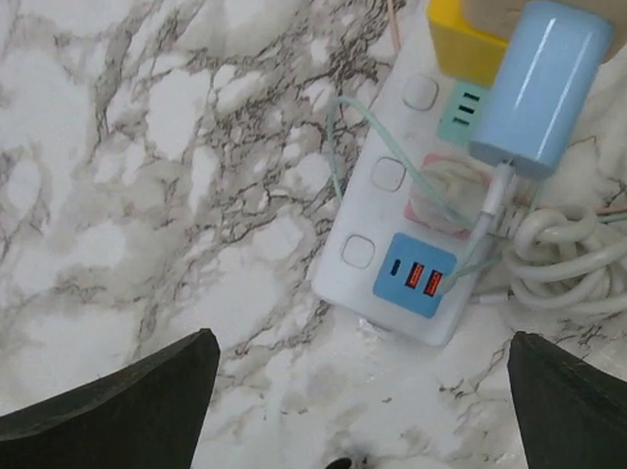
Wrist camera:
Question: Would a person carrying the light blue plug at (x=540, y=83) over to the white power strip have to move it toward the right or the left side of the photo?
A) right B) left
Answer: B)

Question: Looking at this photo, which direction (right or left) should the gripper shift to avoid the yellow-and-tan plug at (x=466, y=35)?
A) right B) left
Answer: B)

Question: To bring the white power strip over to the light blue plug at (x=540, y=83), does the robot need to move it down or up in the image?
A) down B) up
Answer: B)

